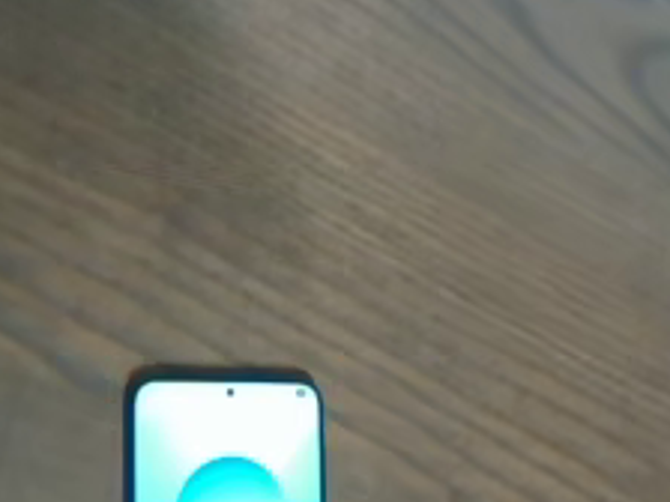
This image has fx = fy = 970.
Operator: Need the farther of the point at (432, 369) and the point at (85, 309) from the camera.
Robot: point at (432, 369)
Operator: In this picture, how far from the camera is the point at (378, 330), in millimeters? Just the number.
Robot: 390
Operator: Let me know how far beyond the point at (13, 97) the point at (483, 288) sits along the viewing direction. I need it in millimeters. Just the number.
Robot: 91
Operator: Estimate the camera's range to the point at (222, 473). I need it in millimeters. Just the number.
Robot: 336
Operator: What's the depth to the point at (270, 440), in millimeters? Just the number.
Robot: 348
